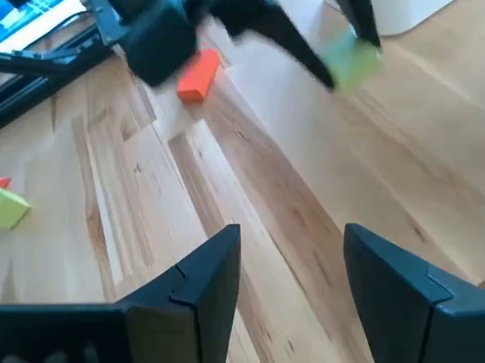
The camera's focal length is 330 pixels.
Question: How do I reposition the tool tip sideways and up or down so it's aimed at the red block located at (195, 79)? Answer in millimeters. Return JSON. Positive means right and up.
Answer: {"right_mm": -84, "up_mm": 34}

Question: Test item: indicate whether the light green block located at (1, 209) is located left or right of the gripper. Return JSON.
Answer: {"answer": "left"}

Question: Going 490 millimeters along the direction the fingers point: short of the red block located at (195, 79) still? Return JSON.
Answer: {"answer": false}

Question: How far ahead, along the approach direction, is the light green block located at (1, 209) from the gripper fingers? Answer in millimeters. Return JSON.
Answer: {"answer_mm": 212}

